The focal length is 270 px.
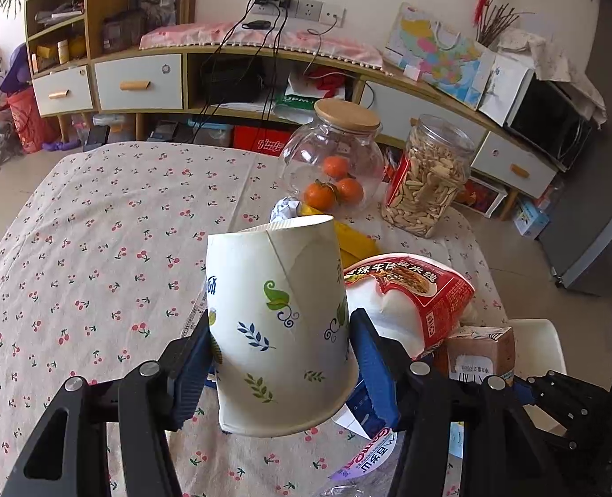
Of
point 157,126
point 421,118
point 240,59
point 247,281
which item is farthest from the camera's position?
point 157,126

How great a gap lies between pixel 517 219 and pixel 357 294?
4.647 feet

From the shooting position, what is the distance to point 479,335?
0.17m

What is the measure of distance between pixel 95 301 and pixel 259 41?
793 mm

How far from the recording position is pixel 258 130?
0.87 metres

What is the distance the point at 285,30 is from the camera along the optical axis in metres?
0.66

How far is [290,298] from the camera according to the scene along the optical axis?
0.308ft

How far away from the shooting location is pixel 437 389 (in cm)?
6.6

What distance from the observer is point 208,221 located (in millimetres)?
311

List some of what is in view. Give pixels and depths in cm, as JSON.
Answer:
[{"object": "upturned paper cup", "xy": [277, 322], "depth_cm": 9.3}]

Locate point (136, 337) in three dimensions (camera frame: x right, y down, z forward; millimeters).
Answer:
(-155, 83, 209)

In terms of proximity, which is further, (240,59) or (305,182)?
(240,59)

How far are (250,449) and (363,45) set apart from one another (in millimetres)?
1041

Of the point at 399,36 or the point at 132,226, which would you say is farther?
the point at 399,36

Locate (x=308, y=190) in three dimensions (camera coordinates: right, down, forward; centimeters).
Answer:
(0.4, -7.4, 35.0)

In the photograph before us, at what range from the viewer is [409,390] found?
71 mm

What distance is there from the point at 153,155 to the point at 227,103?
0.53m

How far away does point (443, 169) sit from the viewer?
0.986 ft
